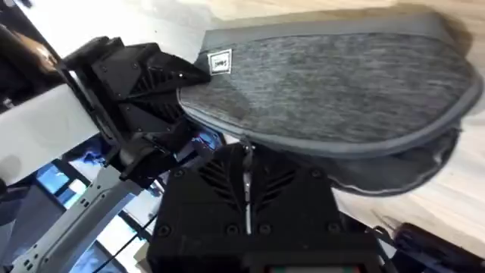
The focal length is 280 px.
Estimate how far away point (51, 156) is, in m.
0.263
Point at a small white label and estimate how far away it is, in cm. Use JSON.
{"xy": [220, 58], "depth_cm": 25.1}
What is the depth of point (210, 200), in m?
0.128
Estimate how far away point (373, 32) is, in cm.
16.7
